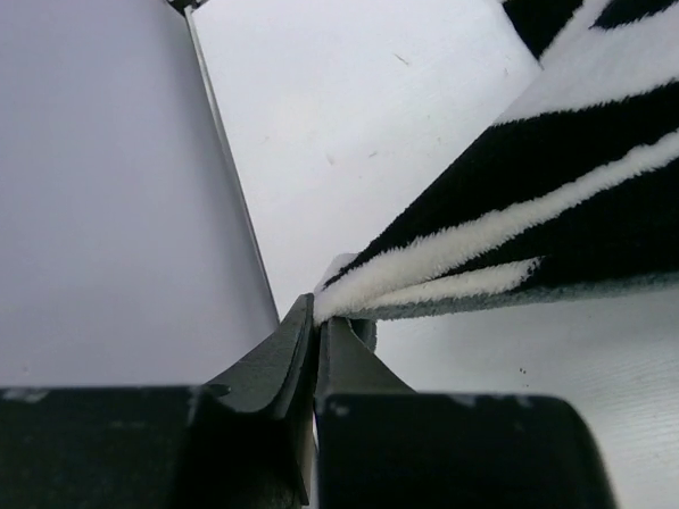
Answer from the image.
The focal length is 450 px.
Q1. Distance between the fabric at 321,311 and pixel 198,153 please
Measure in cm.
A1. 38.4 centimeters

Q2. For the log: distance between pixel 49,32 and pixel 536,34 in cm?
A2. 38.1 centimeters

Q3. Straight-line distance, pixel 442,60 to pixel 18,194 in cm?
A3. 33.0 centimeters

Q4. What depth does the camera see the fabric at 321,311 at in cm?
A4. 12.6 centimeters

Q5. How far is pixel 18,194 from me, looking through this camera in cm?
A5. 27.7 centimeters

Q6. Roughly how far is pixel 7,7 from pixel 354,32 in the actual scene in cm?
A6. 27.2 centimeters

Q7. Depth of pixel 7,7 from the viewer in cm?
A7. 31.9 centimeters

